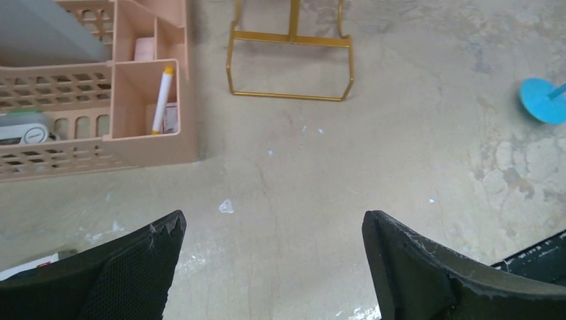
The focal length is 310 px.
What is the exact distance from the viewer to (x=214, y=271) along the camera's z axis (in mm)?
342

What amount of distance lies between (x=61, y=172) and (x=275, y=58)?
0.293m

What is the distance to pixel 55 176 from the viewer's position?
1.189 feet

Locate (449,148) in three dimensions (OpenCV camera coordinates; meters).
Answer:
(0.223, -0.015, 0.404)

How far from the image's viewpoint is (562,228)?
378mm

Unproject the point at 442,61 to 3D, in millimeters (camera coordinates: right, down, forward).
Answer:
(234, -144, 445)

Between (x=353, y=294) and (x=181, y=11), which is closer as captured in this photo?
(x=353, y=294)

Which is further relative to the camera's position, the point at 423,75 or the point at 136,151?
the point at 423,75

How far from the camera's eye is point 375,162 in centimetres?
39.2

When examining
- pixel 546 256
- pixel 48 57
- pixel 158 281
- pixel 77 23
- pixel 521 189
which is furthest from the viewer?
pixel 521 189

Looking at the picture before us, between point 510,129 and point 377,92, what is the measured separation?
195 mm

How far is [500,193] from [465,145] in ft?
0.250

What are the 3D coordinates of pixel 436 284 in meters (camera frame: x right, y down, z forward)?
(0.041, 0.033, 0.080)

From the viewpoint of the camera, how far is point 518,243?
0.370 meters

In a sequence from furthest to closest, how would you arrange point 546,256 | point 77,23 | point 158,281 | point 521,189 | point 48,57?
point 521,189 > point 546,256 > point 48,57 > point 77,23 > point 158,281

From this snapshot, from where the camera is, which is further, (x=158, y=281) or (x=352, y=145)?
(x=352, y=145)

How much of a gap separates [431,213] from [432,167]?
0.060 meters

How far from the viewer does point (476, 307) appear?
63mm

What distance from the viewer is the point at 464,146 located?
0.406 meters

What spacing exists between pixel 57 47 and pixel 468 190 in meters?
0.474

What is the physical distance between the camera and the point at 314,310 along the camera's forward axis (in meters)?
0.336

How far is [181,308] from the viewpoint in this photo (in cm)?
33.0

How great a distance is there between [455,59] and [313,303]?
39.4 cm
